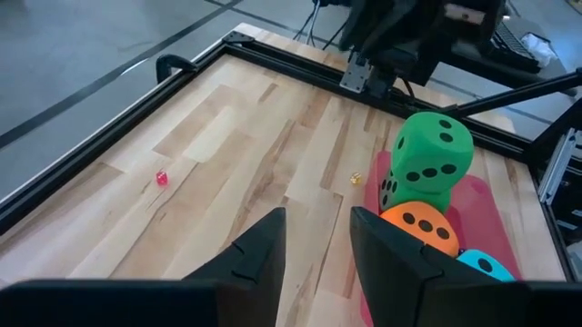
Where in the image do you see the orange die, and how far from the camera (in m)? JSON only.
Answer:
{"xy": [420, 226], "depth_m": 0.359}

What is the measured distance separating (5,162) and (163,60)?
134.0 centimetres

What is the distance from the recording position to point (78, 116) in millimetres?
1616

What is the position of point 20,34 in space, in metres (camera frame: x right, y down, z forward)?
(-1.879, -0.912, 2.012)

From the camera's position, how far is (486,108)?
58.6cm

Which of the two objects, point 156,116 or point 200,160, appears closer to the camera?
point 200,160

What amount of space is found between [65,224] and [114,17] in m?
2.69

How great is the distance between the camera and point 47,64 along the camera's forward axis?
6.114ft

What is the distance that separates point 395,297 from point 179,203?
0.38 meters

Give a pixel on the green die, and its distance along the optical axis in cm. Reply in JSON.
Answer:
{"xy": [427, 155], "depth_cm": 34.6}

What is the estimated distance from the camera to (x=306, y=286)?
365mm

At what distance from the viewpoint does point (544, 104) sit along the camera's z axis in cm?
246.2

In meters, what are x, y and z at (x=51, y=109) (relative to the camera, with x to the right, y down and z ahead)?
(-1.342, -0.316, 1.615)

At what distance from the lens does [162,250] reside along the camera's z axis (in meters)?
0.36

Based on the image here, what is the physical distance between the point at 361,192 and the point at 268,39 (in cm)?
49.1

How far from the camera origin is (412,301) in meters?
0.06

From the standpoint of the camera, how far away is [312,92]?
658 millimetres

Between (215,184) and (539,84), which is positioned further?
(539,84)

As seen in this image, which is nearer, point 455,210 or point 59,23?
point 455,210
